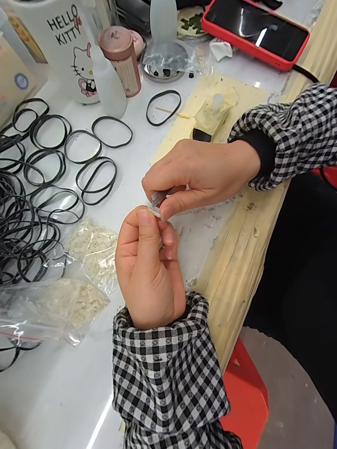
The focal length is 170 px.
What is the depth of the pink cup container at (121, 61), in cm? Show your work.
Edges: (107, 27), (139, 92)
True size ≈ 10.8 cm
Apparent size = √((139 − 107)² + (92 − 27)²) = 72 px
Distance from the camera = focal length × true size ÷ apparent size = 170 × 10.8 ÷ 72 = 25.5 cm
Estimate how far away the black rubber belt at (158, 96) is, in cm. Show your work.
Edges: (146, 120), (178, 92)
True size ≈ 6.9 cm
Apparent size = √((178 − 146)² + (120 − 92)²) = 43 px
Distance from the camera = focal length × true size ÷ apparent size = 170 × 6.9 ÷ 43 = 27.3 cm
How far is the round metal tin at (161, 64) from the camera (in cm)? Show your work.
Edges: (140, 61), (187, 61)
True size ≈ 8.0 cm
Apparent size = 187 − 140 = 47 px
Distance from the camera = focal length × true size ÷ apparent size = 170 × 8.0 ÷ 47 = 28.9 cm
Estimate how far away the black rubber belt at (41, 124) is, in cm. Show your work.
Edges: (29, 132), (71, 132)
True size ≈ 6.7 cm
Apparent size = 71 − 29 = 42 px
Distance from the camera = focal length × true size ÷ apparent size = 170 × 6.7 ÷ 42 = 27.1 cm
